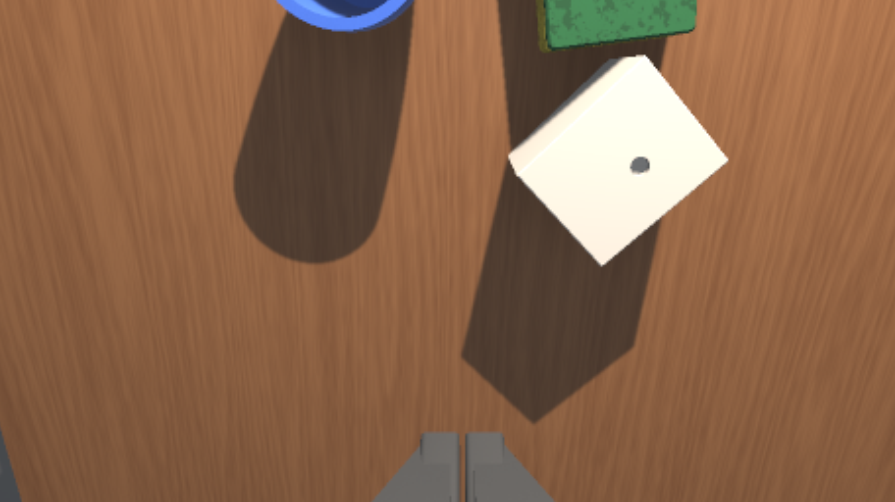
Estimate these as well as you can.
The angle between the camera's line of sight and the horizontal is 73°.
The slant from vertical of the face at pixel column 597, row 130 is 90°.
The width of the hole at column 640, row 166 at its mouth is 7 millimetres.
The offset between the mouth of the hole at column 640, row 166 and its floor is 3 millimetres.
